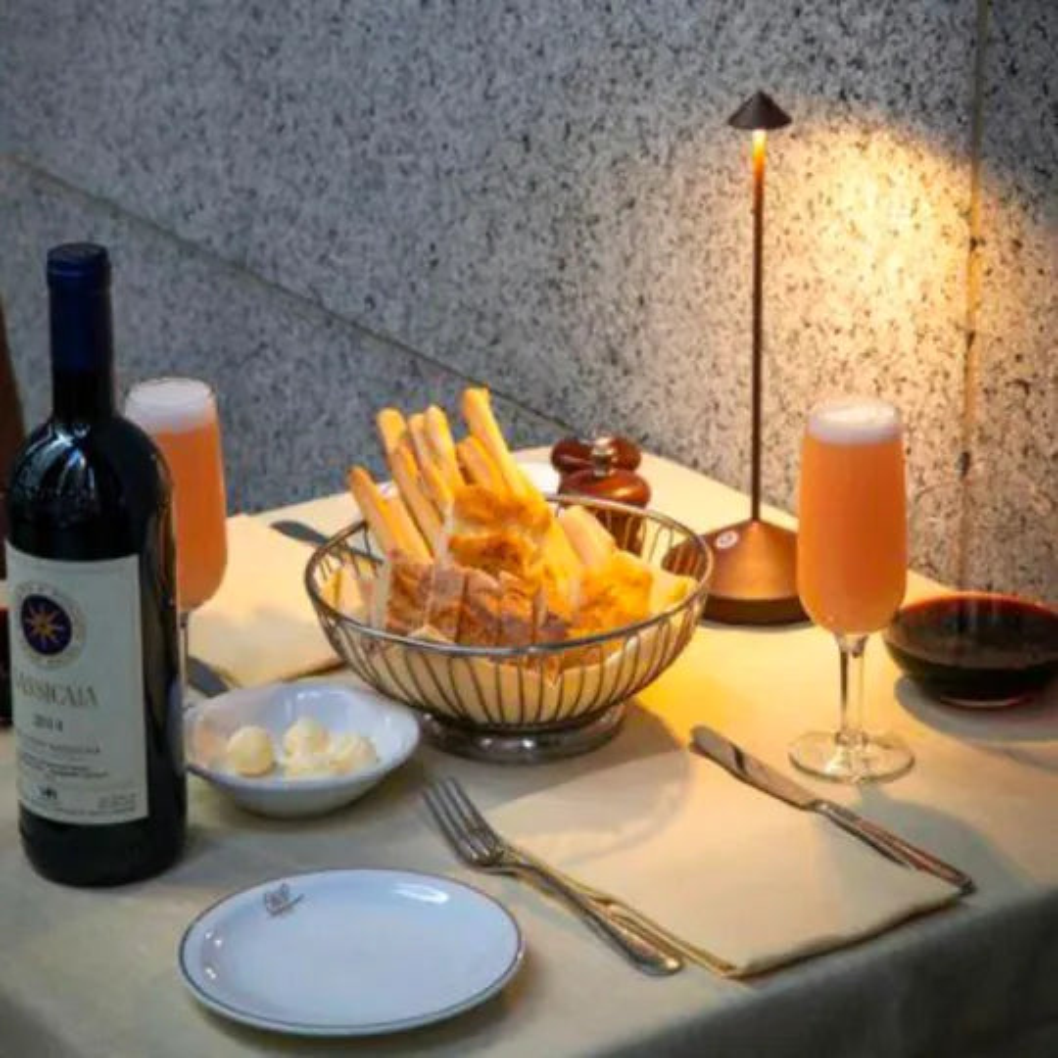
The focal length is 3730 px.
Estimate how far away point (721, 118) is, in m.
2.263
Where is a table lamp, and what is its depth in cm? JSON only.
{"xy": [757, 539], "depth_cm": 205.2}
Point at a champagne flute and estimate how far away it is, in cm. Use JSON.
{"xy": [853, 571], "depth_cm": 179.3}
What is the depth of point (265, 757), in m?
1.776
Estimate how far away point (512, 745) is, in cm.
183.3
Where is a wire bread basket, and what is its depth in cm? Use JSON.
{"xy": [522, 676], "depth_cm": 178.5}
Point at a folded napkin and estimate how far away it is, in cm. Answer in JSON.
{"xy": [718, 861], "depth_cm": 171.8}
